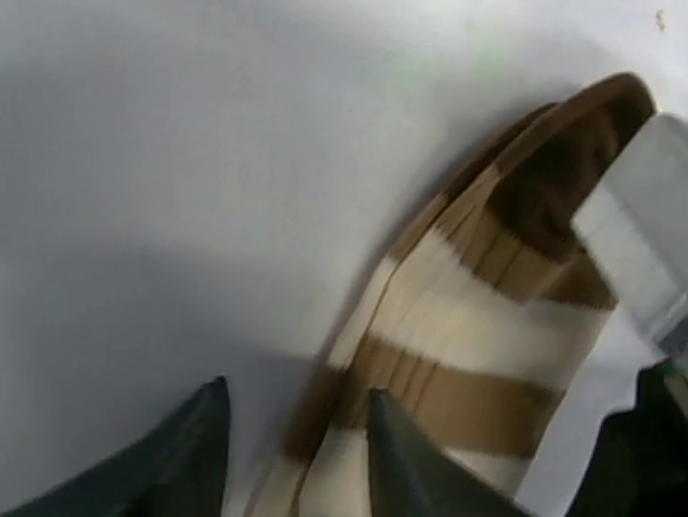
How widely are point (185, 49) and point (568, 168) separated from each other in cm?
9.5

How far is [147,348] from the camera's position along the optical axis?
141 mm

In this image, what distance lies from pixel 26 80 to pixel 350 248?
0.243ft

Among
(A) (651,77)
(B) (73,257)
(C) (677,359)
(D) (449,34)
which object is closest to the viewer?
(C) (677,359)

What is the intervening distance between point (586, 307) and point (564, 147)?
0.05 meters

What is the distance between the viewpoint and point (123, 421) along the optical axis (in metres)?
0.14

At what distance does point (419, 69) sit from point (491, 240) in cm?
4.2

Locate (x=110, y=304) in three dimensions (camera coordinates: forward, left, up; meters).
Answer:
(0.134, 0.043, -0.009)

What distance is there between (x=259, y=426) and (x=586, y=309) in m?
0.10

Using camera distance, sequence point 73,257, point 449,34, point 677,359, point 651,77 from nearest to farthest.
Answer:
point 677,359 < point 73,257 < point 449,34 < point 651,77

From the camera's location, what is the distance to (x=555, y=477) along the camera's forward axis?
0.23 meters

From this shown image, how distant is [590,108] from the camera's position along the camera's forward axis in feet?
0.57

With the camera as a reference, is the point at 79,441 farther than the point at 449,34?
No

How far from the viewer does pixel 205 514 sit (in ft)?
0.40

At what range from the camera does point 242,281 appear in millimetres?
149

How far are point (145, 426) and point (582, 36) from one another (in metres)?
0.14

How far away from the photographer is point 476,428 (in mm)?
188

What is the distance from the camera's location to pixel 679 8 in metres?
0.21

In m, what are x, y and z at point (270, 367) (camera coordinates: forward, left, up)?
(0.159, 0.016, -0.024)

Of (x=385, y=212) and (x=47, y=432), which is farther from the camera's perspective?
(x=385, y=212)

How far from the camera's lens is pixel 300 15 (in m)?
0.14

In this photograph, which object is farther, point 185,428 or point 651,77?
point 651,77

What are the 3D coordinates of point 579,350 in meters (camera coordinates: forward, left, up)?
(0.203, -0.066, -0.026)
